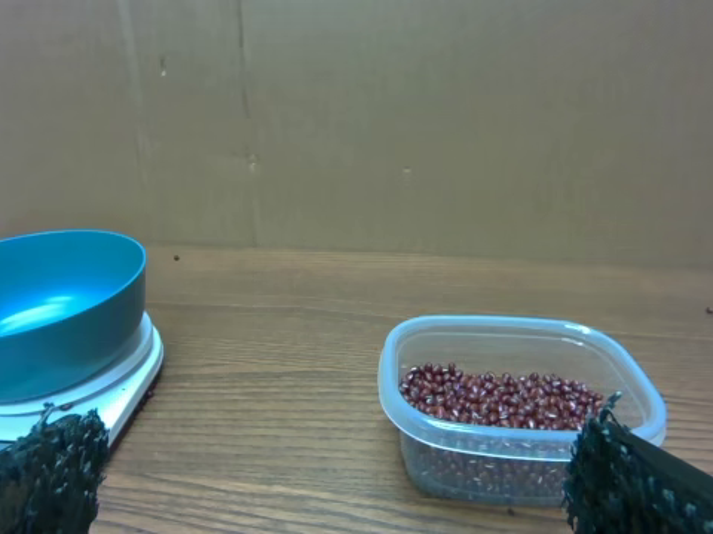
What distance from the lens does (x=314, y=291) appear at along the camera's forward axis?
535mm

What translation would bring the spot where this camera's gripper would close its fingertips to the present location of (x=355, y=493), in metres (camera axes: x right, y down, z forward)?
(0.002, 0.106, 0.204)

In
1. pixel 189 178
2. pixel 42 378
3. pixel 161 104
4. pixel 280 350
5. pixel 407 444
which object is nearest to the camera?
pixel 407 444

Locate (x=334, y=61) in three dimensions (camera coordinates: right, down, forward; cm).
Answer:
(-2.5, -23.1, 53.9)

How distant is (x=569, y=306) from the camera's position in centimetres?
51.5

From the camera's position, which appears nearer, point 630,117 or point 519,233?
point 630,117

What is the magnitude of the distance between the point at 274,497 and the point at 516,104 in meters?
0.469

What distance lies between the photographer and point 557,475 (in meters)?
0.263

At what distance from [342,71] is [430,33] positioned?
0.103 metres

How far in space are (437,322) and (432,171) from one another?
0.287 metres

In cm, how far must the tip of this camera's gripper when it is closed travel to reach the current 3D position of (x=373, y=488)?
23.3

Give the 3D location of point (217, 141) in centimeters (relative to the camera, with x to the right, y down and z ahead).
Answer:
(-17.1, -15.4, 58.6)

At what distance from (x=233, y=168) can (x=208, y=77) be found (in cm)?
10.9

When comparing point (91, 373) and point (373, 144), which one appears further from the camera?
point (373, 144)

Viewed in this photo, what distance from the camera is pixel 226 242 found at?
64.4cm

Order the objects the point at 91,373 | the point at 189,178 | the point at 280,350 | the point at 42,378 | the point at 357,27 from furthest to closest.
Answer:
the point at 189,178, the point at 357,27, the point at 280,350, the point at 91,373, the point at 42,378

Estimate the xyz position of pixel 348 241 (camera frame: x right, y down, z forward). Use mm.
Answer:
(-11, -34, 630)

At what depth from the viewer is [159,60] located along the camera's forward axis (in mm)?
550

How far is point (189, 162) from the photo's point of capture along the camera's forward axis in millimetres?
600

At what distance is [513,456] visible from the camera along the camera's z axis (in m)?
0.247

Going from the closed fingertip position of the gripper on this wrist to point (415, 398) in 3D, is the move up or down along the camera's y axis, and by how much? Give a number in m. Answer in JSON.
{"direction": "down", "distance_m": 0.053}

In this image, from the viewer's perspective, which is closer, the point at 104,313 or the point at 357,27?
the point at 104,313

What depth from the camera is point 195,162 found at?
59.9cm

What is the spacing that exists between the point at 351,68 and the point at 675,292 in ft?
1.452

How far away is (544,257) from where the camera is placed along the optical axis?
619 millimetres

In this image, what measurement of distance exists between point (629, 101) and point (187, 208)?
0.540 meters

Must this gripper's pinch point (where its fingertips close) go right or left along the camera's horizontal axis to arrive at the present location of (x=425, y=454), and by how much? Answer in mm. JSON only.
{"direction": "right", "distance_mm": 41}
